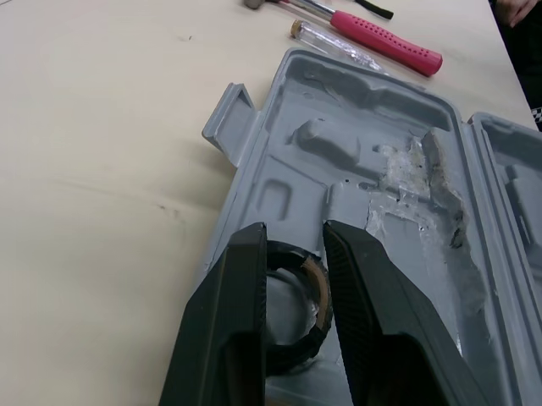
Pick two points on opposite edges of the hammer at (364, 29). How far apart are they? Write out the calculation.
Actual size ≈ 1.8 cm
Endpoints: (358, 42), (368, 22)
Size in the image = √((368 - 358)² + (42 - 22)²) = 22 px
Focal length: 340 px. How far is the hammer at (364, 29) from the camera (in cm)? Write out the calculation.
Depth = focal length · actual size / size in the image = 340 · 1.8 / 22 = 27.8 cm
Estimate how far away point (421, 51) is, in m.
0.27
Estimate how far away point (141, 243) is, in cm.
13.5
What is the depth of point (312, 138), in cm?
16.8
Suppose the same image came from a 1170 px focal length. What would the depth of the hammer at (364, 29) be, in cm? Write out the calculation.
Depth = focal length · actual size / size in the image = 1170 · 1.8 / 22 = 95.7 cm
